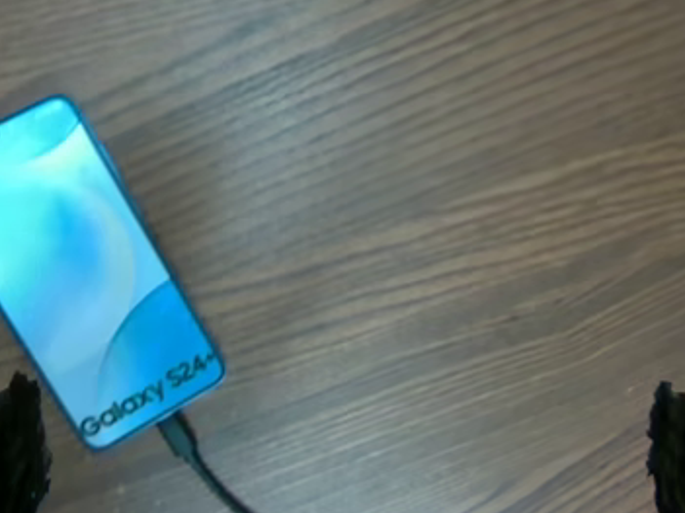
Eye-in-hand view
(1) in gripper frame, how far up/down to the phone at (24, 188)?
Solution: Down: 5 cm.
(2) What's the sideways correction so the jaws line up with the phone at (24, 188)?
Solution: Left: 15 cm.
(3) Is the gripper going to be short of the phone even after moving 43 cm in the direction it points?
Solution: Nope.
